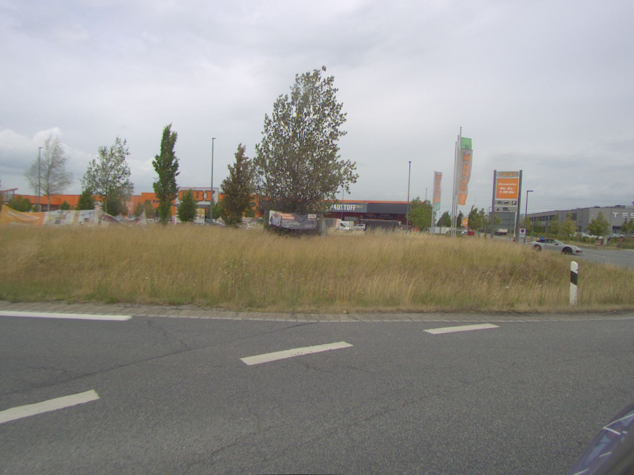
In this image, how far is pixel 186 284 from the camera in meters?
9.39

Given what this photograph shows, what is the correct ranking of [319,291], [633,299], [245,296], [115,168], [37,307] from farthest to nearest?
1. [115,168]
2. [633,299]
3. [319,291]
4. [245,296]
5. [37,307]

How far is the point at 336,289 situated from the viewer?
28.8 feet

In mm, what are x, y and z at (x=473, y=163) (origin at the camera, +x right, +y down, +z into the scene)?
(12454, -5720, 31973)

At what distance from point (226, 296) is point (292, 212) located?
16091mm

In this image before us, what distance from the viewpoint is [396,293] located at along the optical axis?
850 cm

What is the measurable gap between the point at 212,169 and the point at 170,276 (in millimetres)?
29513

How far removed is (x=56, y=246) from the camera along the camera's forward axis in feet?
43.5

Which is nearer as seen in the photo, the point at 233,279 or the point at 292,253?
the point at 233,279

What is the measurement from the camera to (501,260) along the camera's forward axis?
45.8ft

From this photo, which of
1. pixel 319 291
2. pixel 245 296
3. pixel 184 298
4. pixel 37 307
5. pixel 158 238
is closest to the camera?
pixel 37 307

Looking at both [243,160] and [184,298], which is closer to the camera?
[184,298]

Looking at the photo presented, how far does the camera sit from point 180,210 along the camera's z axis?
42422mm

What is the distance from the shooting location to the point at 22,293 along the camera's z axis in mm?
7397

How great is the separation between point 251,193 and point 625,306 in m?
19.9

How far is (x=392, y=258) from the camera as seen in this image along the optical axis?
1192 centimetres

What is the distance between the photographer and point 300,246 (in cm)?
1480

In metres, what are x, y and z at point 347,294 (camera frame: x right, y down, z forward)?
(0.67, 1.21, 8.71)

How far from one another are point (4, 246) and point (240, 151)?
58.0 feet

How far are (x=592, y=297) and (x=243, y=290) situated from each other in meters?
7.68

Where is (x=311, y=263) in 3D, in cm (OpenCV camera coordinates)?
(-18, 73, 1172)

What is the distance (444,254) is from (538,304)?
5979 mm

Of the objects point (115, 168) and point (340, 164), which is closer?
point (340, 164)
